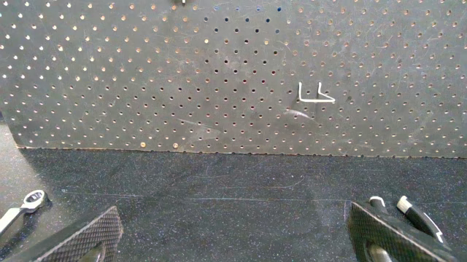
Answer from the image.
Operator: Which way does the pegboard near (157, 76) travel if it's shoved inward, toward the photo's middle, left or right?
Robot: right
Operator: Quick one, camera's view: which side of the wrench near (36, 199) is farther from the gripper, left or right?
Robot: left
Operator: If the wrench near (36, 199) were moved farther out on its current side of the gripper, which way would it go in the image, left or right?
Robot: left
